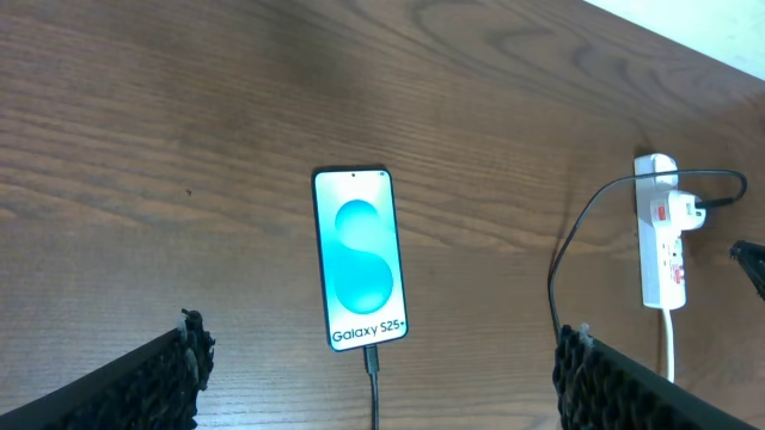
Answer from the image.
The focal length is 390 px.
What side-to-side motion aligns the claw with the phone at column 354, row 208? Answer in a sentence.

Laterally, the phone at column 354, row 208 lies away from the gripper tips by 2.8 cm to the left.

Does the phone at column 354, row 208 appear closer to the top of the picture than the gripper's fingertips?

Yes.

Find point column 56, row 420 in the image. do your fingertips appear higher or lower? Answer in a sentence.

The fingertips are higher in the image.

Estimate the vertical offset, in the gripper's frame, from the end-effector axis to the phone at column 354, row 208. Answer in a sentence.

The up/down move of the end effector in its own frame that lines it up with the phone at column 354, row 208 is 7.5 cm down.

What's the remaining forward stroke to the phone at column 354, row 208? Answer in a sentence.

The along-axis distance from the fingertips to the phone at column 354, row 208 works out to 24.4 cm.

